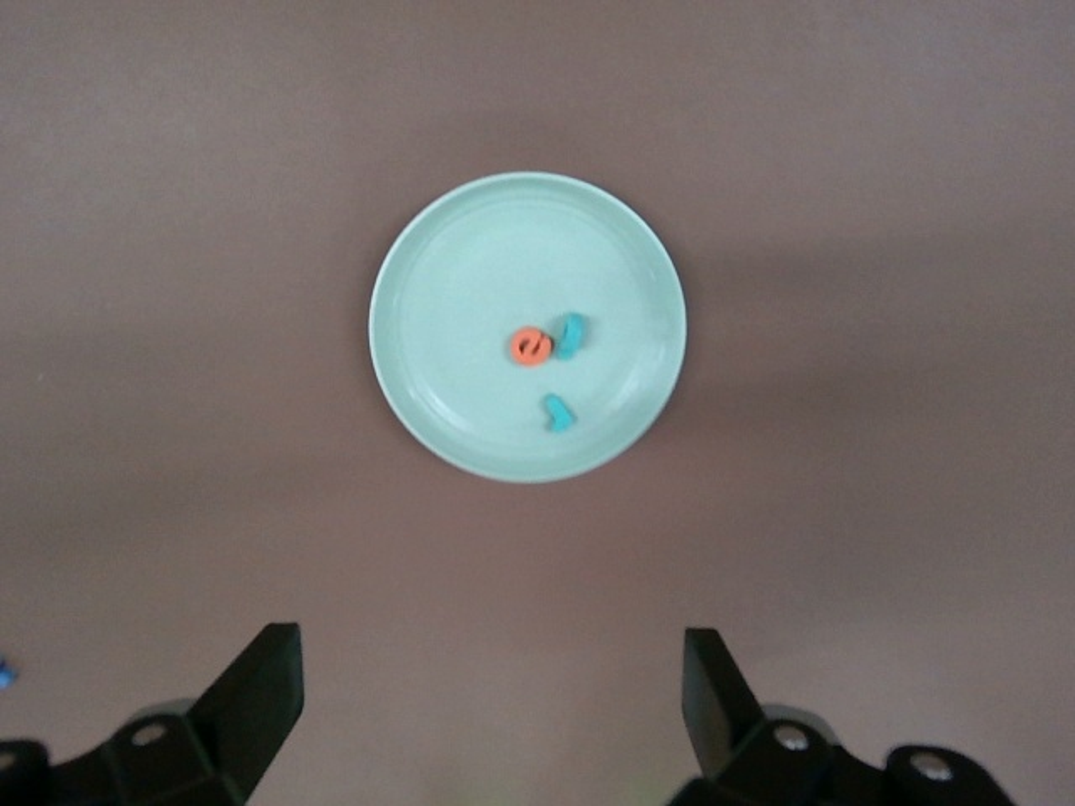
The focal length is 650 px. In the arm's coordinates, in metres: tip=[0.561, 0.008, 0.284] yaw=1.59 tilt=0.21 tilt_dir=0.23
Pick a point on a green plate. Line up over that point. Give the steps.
Green plate: at (509, 252)
Where the gripper would land: (501, 360)
Offset right in the picture ≈ 0.006 m
Offset up in the picture ≈ 0.071 m
Picture right, in the arm's axes = (cos(yaw), sin(yaw)) = (cos(1.59), sin(1.59)) = (-0.019, 1.000)
Picture up, in the arm's axes = (-sin(yaw), cos(yaw)) = (-1.000, -0.019)
Move = offset right × picture right + offset up × picture up = 0.006 × (-0.019, 1.000) + 0.071 × (-1.000, -0.019) = (-0.071, 0.005) m
Target = tip + move = (0.561, 0.008) + (-0.071, 0.005) = (0.490, 0.013) m
Distance to move = √((-0.071)² + 0.005²) = 0.071 m
Lined up already (within 0.02 m)? 0.071 ≥ 0.02, so no
